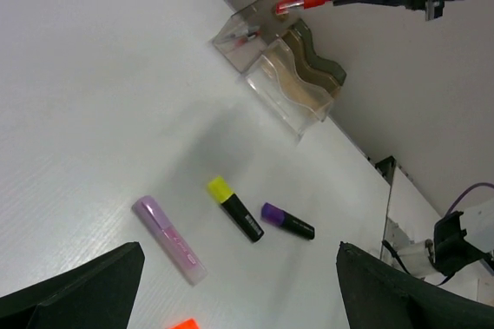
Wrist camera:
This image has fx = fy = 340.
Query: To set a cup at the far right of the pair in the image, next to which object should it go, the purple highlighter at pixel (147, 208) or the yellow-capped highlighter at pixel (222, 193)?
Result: The yellow-capped highlighter
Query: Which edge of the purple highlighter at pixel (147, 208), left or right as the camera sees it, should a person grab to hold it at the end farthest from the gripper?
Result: Left
